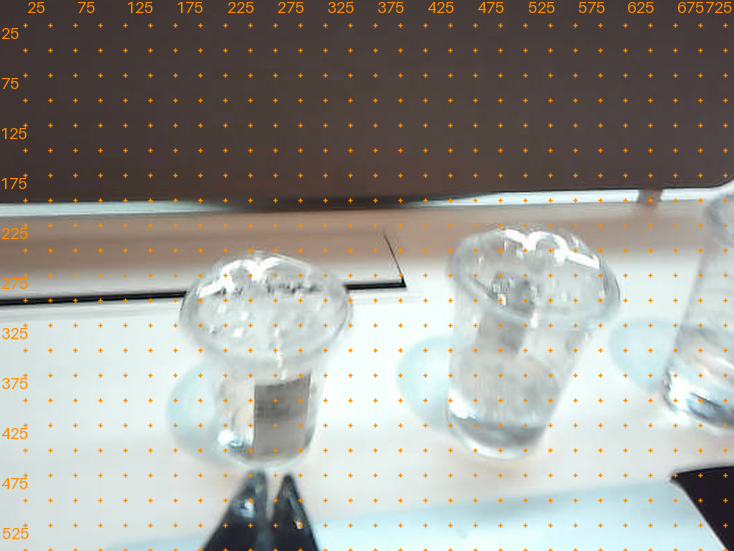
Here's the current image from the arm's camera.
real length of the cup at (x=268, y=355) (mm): 132
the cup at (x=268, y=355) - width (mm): 76
